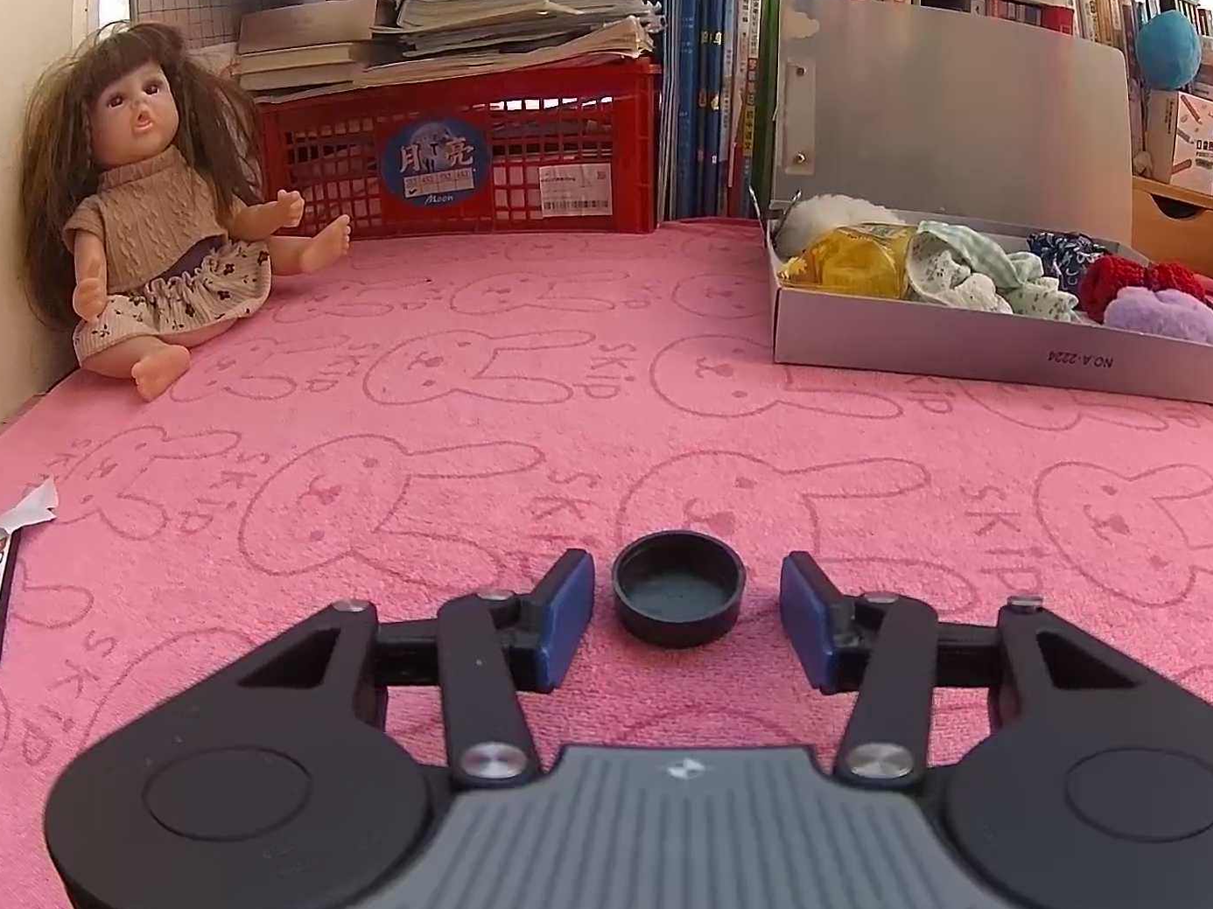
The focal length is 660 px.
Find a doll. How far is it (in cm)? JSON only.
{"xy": [157, 215], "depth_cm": 29.5}
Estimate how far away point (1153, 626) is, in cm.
14.9
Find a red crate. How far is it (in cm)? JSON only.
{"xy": [463, 154], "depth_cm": 49.6}
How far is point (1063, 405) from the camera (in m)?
0.27
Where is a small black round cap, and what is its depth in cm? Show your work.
Position in the image: (679, 600)
Endpoints: (613, 589), (744, 589)
Span in the image = 744 - 613 = 131 px
Actual span ≈ 3.3 cm
Distance from the camera = focal length × actual span / span in the image = 660 × 3.3 / 131 = 16.6 cm
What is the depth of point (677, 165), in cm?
50.7
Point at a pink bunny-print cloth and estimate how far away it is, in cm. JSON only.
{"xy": [515, 425], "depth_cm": 24.4}
